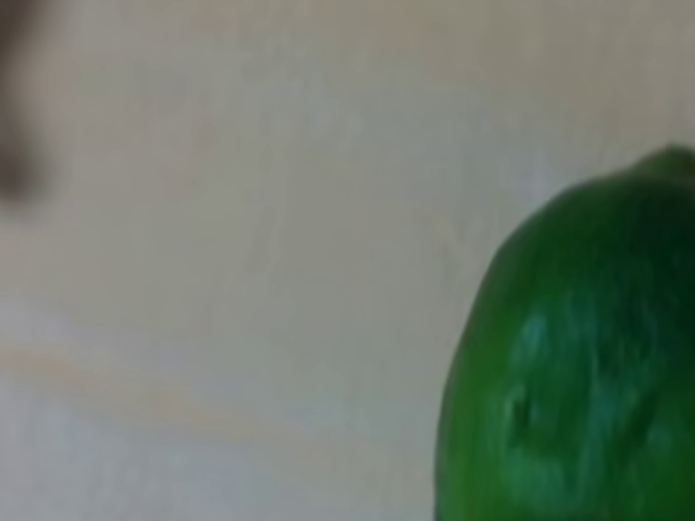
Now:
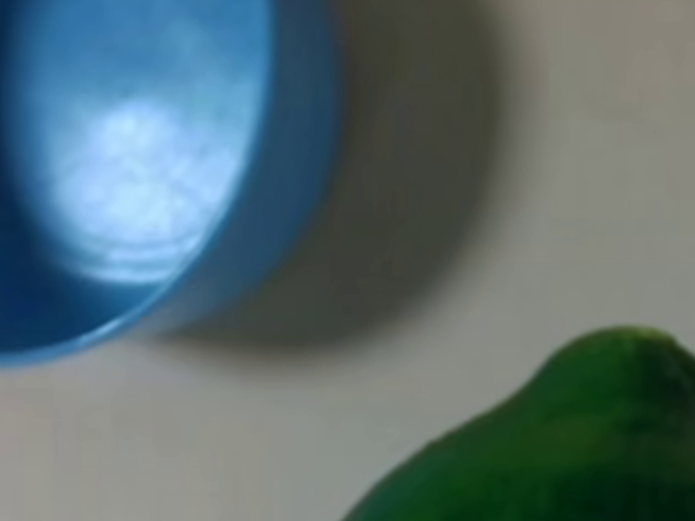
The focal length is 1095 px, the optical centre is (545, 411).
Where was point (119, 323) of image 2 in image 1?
out of view
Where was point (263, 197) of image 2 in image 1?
out of view
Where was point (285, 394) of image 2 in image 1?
out of view
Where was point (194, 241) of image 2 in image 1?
out of view
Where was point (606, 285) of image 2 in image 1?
out of view
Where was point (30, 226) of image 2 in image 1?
out of view
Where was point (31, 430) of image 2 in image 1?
out of view
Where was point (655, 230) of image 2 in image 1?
out of view
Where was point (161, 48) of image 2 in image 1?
out of view
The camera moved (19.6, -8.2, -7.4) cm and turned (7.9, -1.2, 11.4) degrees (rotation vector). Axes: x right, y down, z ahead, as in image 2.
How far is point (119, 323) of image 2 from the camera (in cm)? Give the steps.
In image 1: out of view, so can't triangulate
Estimated depth ≈ 20.2 cm
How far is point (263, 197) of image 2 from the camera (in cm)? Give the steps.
In image 1: out of view, so can't triangulate
Estimated depth ≈ 20.4 cm
